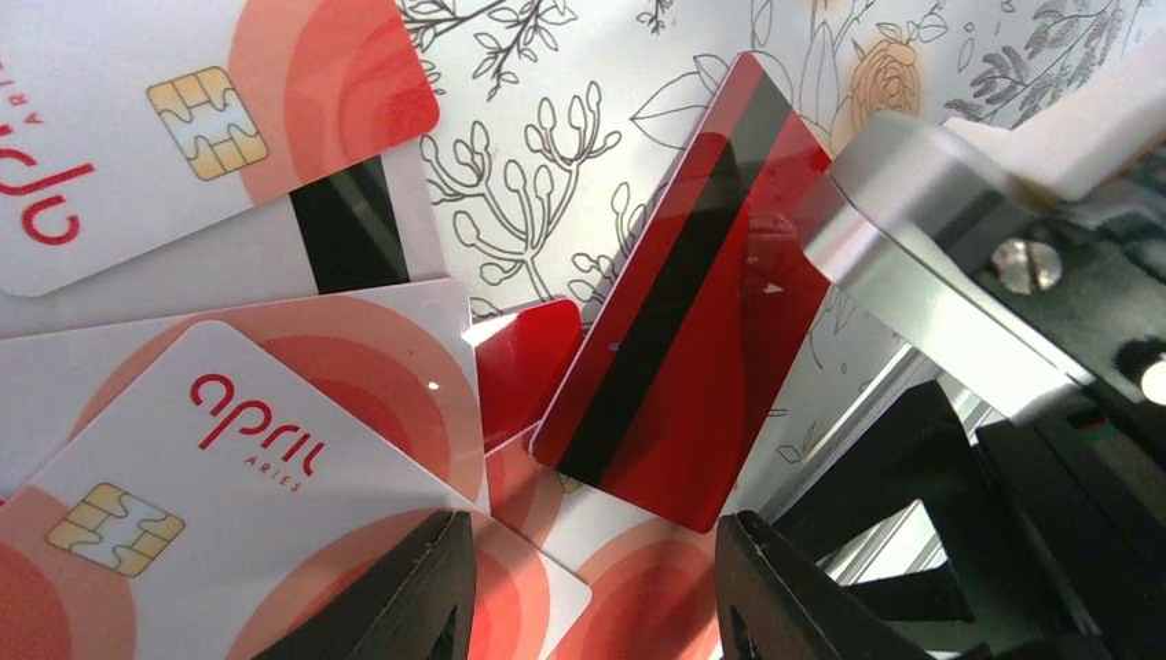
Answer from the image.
> Along its longest axis, how long is the red card at (649, 429) in centimeters? Reply in plain English.
Looks like 8.5 cm.
> What's the depth of the red card at (649, 429) in this frame in centimeters? Reply in plain English.
Its depth is about 11.7 cm.
> How far back from the lens is the VIP card at (183, 106) in centimeters? Reply in plain English.
That's 6.8 cm.
